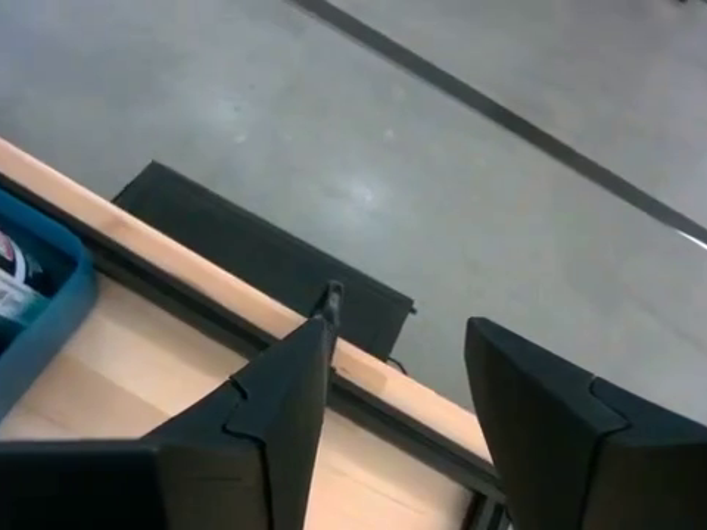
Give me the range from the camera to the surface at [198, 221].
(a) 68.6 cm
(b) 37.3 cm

(a)

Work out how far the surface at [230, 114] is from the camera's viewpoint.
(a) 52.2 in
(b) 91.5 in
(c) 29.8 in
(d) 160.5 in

(a)

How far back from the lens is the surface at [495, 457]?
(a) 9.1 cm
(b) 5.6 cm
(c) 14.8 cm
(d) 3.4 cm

(a)

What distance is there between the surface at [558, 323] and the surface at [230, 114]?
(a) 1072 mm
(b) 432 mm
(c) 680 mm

(a)

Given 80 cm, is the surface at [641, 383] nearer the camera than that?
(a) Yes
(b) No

(b)

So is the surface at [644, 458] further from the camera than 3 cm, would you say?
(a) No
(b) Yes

(b)

